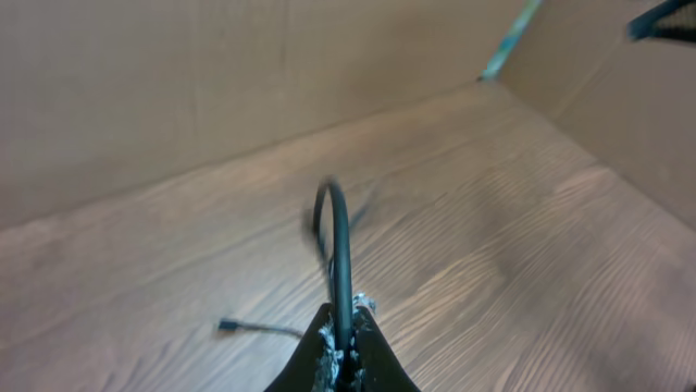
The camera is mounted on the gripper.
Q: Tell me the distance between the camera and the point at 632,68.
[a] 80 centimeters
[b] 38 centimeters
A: a
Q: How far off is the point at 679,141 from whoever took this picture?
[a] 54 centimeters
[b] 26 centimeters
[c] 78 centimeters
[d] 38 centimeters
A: c
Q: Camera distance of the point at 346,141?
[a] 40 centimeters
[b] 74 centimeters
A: b
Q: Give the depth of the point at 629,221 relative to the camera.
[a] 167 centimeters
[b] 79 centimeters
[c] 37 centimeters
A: b
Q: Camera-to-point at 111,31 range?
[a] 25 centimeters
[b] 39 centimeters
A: b
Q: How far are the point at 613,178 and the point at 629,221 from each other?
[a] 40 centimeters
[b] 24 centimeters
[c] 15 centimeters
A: c
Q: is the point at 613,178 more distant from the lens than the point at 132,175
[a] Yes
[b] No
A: a
